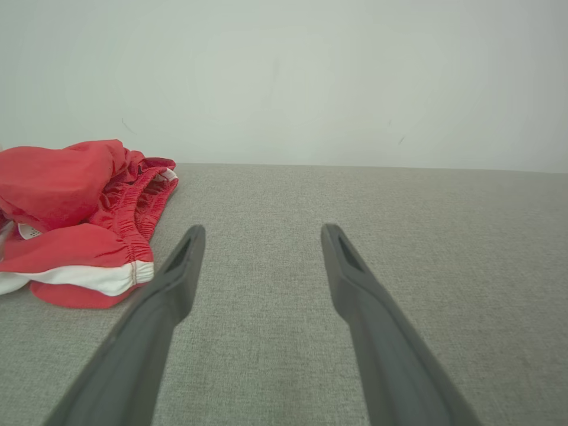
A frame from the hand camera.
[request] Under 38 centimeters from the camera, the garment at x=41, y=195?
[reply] Yes.
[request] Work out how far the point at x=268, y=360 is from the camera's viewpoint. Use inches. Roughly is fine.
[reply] Around 7 inches.
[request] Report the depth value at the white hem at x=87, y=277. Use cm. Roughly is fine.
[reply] Around 19 centimeters.
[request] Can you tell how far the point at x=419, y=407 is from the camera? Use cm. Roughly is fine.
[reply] Around 5 centimeters.
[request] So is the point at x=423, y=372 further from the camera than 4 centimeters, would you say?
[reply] Yes.
